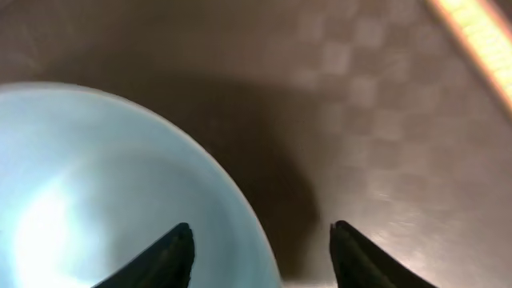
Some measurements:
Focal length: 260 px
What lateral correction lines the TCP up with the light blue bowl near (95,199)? 2.6 in left
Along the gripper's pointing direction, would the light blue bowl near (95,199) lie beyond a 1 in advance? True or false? false
